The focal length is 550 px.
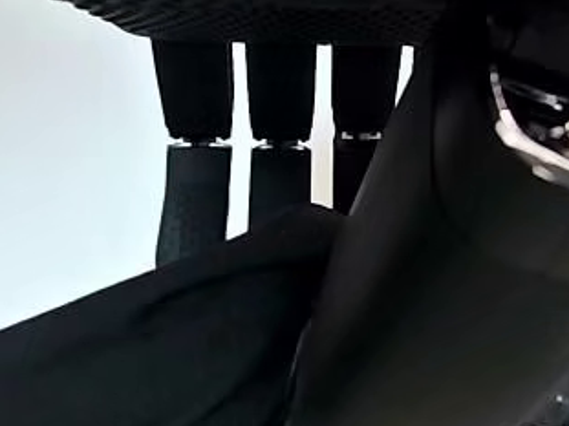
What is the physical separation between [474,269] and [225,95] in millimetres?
94

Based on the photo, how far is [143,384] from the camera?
10.4cm

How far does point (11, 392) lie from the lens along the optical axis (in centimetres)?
10.5

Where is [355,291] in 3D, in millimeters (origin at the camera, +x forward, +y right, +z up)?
(79, 10, -11)

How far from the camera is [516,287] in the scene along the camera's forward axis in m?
0.064

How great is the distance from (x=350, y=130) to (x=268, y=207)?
0.102 ft

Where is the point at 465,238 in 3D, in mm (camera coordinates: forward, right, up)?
(62, 21, -3)

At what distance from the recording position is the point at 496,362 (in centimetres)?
7.3

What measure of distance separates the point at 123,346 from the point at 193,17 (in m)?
0.059

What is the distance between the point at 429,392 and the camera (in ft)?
0.264

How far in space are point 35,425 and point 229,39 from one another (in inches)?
2.88

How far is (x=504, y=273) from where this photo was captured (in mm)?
63

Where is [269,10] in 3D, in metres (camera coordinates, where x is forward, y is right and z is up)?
(0.083, -0.002, 0.031)

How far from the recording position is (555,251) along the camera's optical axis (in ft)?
0.195

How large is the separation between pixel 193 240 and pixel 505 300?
0.090 metres

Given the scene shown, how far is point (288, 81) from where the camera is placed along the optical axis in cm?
13.6

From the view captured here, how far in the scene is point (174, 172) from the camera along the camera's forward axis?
0.144 m
